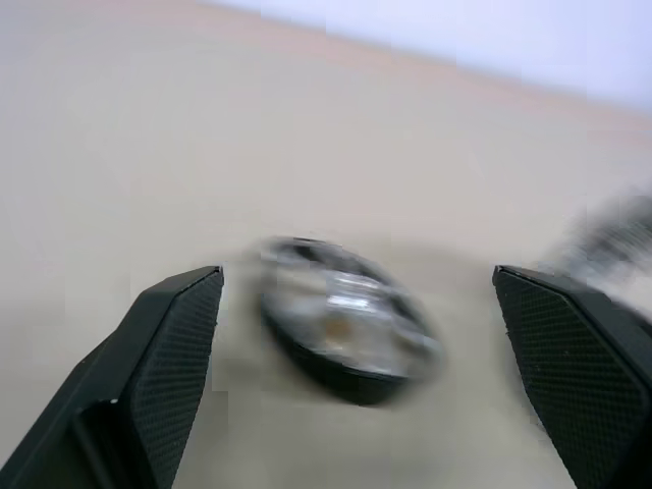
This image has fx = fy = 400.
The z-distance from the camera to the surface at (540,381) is 81 millimeters.
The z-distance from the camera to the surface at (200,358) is 86 millimeters.
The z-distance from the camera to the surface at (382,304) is 157 millimeters.
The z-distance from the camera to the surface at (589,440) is 67 millimeters.
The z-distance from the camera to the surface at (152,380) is 62 millimeters.
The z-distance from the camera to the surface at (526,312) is 87 millimeters.
